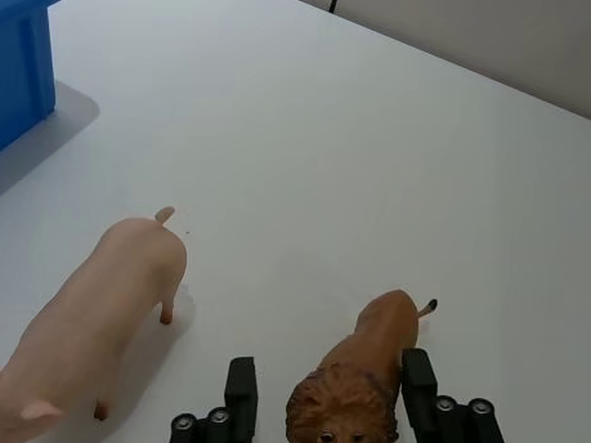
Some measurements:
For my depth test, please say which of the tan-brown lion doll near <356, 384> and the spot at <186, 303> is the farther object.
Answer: The spot at <186, 303>
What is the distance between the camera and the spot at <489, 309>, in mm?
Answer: 254 mm
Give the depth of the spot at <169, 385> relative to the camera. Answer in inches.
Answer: 7.5 in
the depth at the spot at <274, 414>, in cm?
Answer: 19.2 cm
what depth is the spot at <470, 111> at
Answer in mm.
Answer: 390 mm
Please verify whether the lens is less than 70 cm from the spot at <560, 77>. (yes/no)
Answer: Yes
